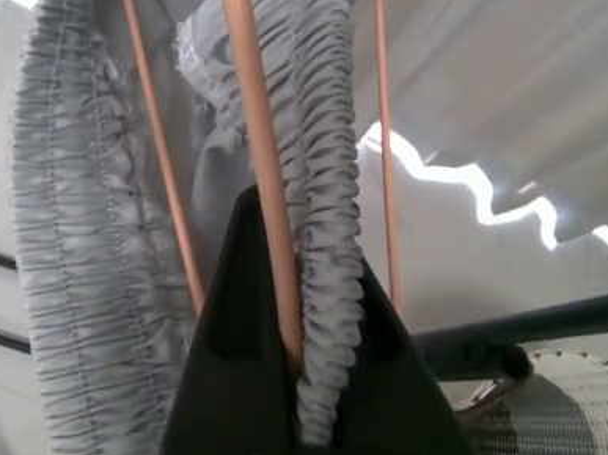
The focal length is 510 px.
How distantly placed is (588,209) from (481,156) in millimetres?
303

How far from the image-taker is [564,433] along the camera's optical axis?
37.95 inches

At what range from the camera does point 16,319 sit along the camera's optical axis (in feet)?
3.068

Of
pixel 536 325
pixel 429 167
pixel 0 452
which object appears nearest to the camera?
pixel 536 325

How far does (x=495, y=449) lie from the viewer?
3.507 ft

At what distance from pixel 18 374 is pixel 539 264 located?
4.085ft

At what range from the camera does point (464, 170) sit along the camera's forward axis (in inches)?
52.45

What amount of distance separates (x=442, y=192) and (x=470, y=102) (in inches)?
12.10

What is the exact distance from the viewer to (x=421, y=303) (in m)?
1.238

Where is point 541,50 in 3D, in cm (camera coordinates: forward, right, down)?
(93.6, 41.0, -31.0)

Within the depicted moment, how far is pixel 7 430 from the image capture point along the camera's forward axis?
880mm

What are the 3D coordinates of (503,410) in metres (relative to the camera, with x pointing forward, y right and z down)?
(1.053, 0.384, 0.358)

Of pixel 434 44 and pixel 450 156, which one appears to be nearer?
pixel 434 44

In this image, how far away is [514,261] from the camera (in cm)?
135.3

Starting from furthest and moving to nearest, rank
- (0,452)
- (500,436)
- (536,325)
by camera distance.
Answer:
(500,436) → (0,452) → (536,325)

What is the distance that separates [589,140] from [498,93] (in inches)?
8.37

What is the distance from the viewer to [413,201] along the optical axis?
1320 millimetres

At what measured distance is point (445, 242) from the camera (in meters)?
1.314

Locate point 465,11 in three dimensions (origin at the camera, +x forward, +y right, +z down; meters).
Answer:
(0.873, 0.265, -0.360)

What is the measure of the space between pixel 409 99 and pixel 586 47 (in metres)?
0.330

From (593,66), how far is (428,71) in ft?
0.902

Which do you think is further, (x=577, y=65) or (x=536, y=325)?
(x=577, y=65)

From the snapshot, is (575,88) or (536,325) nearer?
(536,325)
